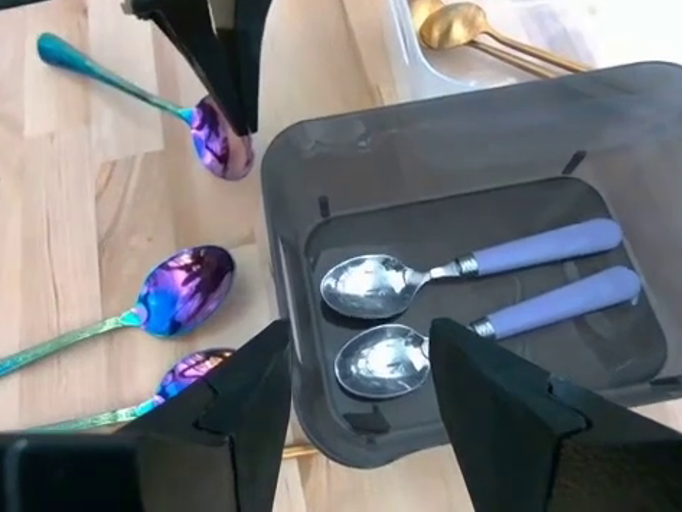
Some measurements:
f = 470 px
With the gripper as reference, the dark tray @ (421, 181) sits to the right.
Lining my fingers up with the gold spoon @ (457, 23) takes a sideways move of 7.6 cm to the right.
Aligning the TCP with the iridescent purple spoon @ (188, 283) requires a shift to the left.
